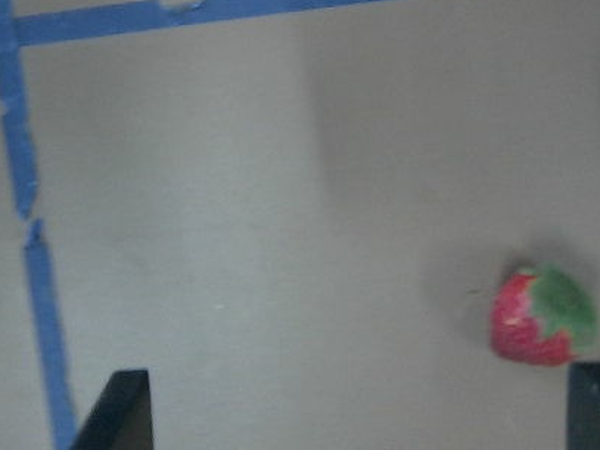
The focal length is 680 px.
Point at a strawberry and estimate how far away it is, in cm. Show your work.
Pixel: (541, 315)
Edges: (491, 315), (594, 315)
Apparent size = 594 - 491 = 103 px
Actual size: about 3.2 cm
Depth = focal length * actual size / apparent size = 680 * 3.2 / 103 = 21.1 cm
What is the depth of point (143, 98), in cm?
23.1
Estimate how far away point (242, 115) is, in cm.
23.1
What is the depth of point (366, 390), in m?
0.244
